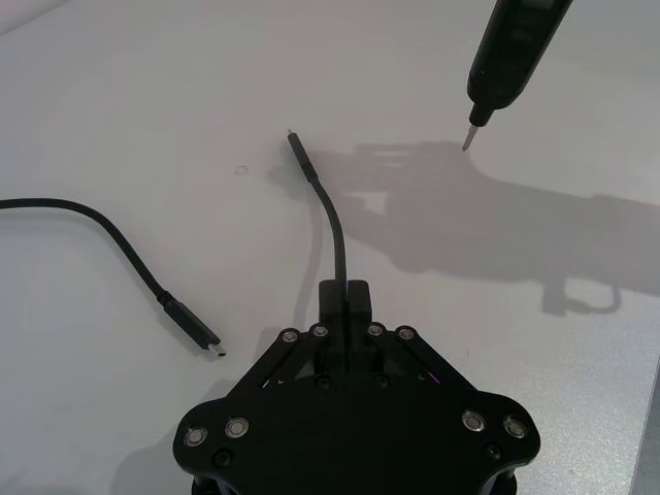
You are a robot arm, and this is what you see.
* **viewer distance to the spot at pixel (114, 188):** 9.3 inches
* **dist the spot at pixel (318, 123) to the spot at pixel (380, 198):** 3.1 inches
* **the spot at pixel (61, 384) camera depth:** 6.8 inches
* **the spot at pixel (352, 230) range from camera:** 9.0 inches
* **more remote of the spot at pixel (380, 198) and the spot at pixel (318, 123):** The spot at pixel (318, 123)
